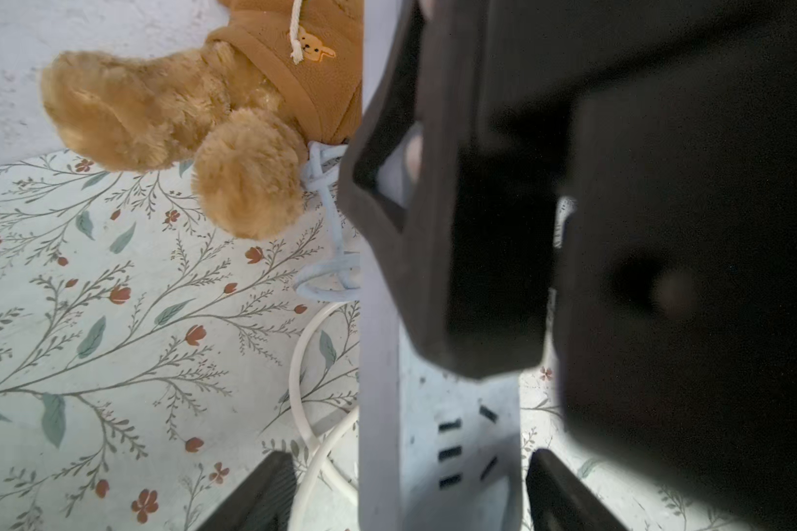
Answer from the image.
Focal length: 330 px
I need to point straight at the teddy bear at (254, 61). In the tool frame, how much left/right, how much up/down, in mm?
Move the gripper 124mm to the left and 116mm up.
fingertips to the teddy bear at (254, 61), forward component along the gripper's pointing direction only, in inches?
Approximately 9.1in.
